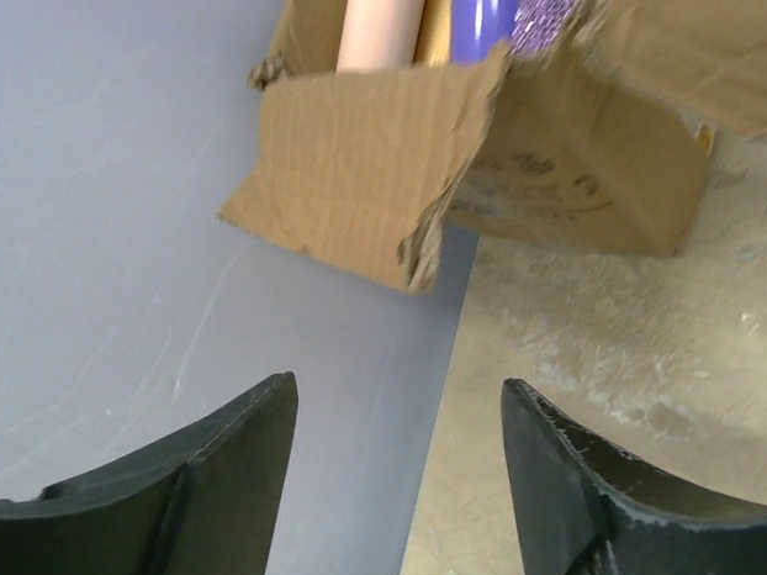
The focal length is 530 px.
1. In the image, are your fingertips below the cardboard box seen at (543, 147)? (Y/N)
Y
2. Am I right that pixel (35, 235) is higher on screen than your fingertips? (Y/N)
Y
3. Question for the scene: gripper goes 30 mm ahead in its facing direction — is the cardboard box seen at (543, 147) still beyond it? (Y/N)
Y
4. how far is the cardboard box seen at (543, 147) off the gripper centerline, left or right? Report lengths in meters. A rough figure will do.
right by 0.04 m
